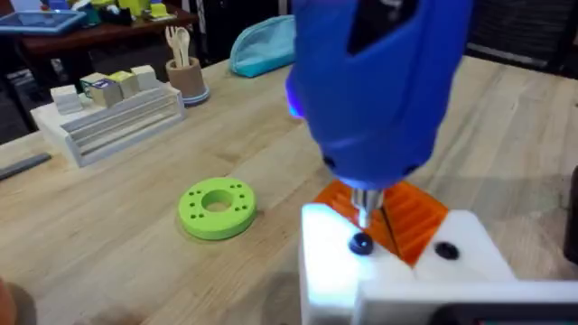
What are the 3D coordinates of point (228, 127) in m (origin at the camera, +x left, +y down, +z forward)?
(0.097, -0.063, 0.547)

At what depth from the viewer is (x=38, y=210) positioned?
0.39 metres

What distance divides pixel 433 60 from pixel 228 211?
319 mm

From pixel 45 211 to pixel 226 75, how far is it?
0.44 meters

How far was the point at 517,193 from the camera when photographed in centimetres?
43.2

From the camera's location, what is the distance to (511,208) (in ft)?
1.35

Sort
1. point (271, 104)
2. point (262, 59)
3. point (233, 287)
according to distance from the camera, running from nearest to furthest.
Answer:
point (233, 287)
point (271, 104)
point (262, 59)

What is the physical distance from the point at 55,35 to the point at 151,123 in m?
1.04

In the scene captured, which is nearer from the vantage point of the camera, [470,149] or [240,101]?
[470,149]

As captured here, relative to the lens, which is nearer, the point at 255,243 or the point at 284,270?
the point at 284,270

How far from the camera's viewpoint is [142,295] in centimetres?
30.9

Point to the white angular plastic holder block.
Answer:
(396, 270)

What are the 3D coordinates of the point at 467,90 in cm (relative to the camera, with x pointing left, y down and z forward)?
(-37.3, -15.5, 67.9)

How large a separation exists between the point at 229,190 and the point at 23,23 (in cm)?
150.4

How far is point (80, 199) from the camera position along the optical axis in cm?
41.0

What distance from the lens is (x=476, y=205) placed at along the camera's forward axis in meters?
0.41

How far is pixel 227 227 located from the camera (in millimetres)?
354

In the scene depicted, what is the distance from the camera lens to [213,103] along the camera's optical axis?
0.62m
